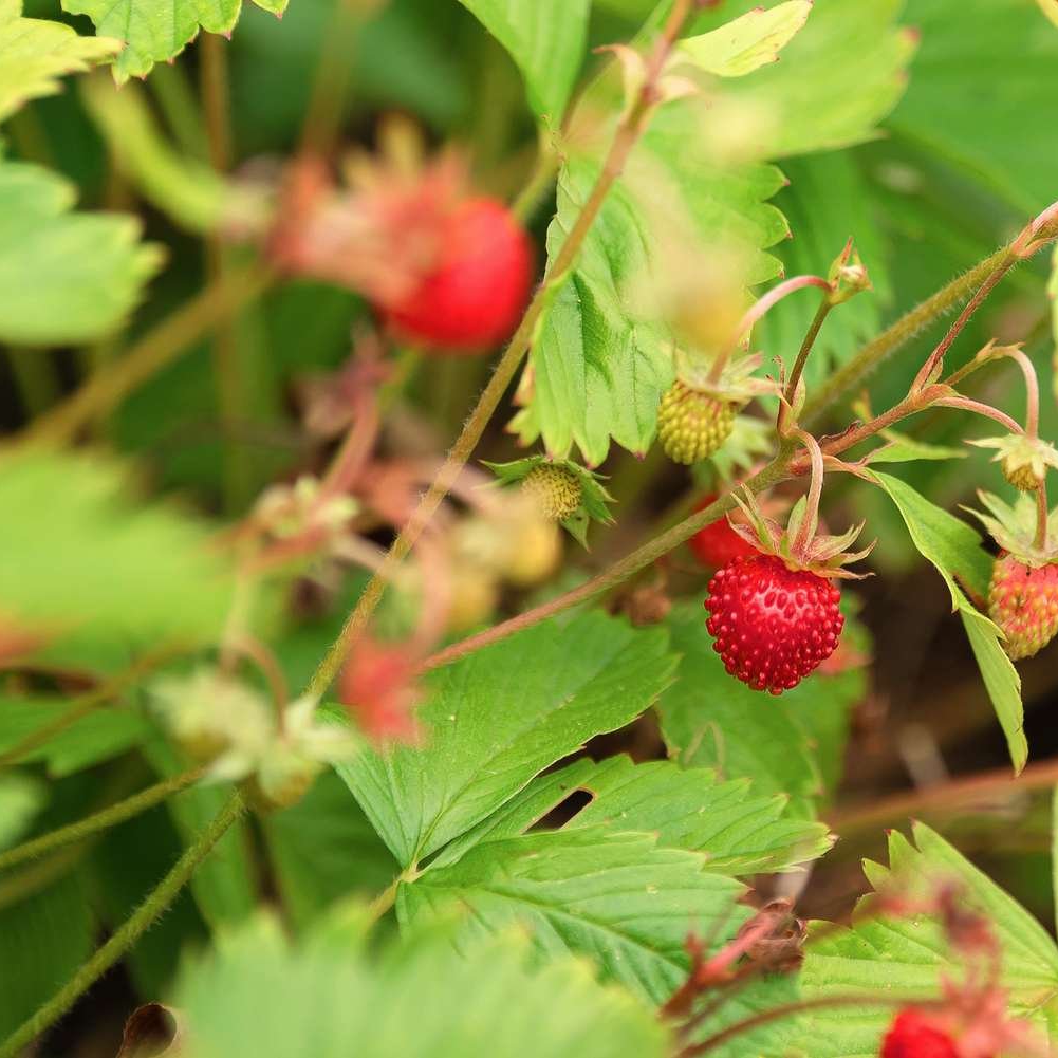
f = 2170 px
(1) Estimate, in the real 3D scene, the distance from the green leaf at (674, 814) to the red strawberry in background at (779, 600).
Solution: around 24 mm
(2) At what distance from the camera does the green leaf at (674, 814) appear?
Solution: around 204 mm
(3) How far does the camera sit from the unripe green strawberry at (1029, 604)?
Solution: around 199 mm
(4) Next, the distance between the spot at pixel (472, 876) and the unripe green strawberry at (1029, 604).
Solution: around 56 mm
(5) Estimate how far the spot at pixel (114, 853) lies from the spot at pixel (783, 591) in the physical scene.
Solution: around 88 mm
